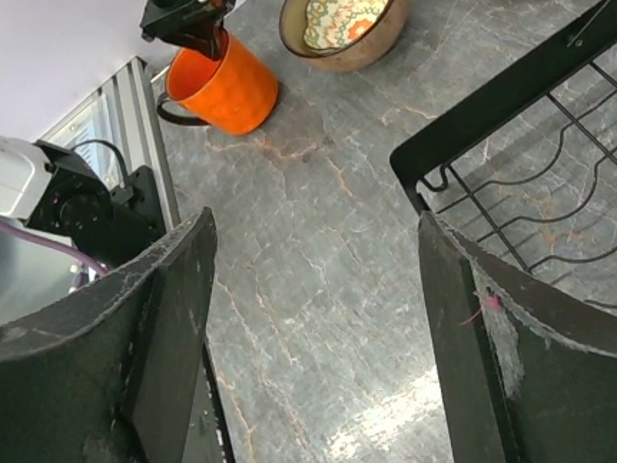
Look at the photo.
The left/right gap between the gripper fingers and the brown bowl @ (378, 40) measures 5.3 cm to the right.
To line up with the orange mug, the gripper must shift left.
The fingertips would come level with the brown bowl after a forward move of 32.0 cm.
